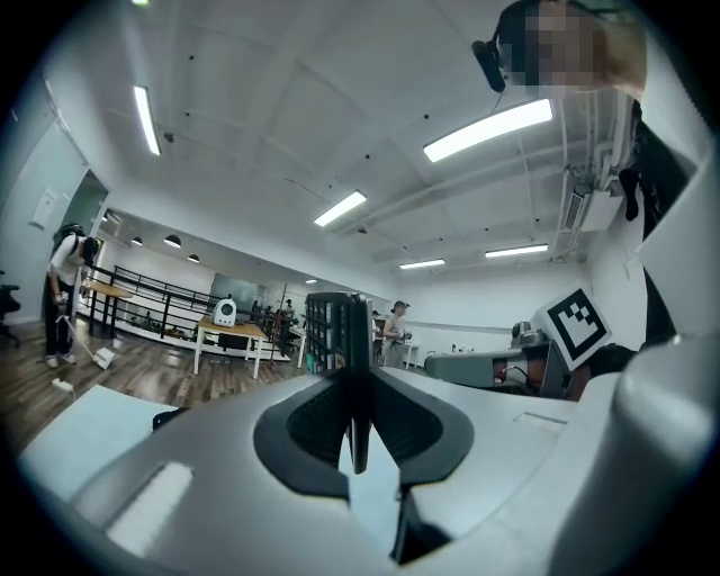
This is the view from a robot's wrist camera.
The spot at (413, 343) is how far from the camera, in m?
Approx. 4.96 m

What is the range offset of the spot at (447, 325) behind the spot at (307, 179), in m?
Approx. 1.54 m

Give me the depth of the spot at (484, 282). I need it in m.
Approx. 3.85 m

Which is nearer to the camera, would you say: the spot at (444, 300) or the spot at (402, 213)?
The spot at (402, 213)

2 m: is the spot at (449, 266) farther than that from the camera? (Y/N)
Y

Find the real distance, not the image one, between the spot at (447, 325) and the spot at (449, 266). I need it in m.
Approx. 1.67 m

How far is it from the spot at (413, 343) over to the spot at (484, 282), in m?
Approx. 2.72 m

